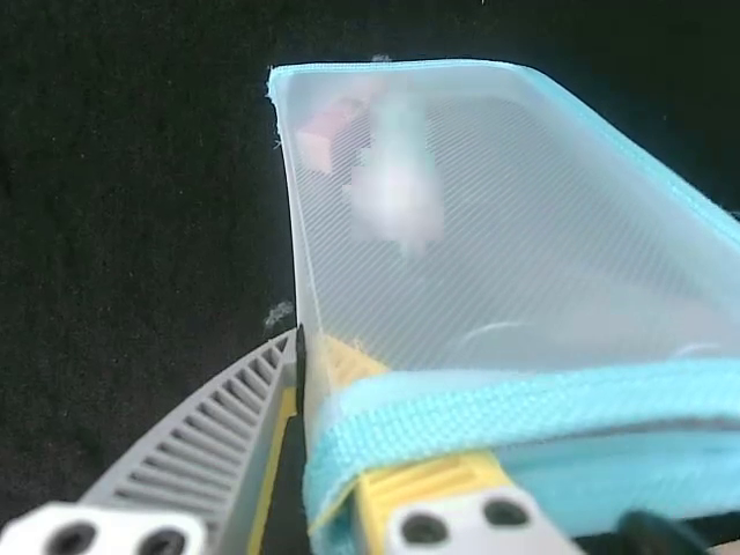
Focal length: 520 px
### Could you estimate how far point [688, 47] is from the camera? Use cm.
Along the camera's viewing axis, point [688, 47] is 29.2 centimetres out.

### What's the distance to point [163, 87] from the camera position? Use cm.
The z-distance from the camera to point [163, 87] is 29.8 centimetres.

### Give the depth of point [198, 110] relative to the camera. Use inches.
Point [198, 110] lies at roughly 11.6 inches from the camera.

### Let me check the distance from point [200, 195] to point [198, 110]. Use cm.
The distance separating point [200, 195] and point [198, 110] is roughly 4.9 centimetres.

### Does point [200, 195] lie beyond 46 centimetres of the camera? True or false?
false

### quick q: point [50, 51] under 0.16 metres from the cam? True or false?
false

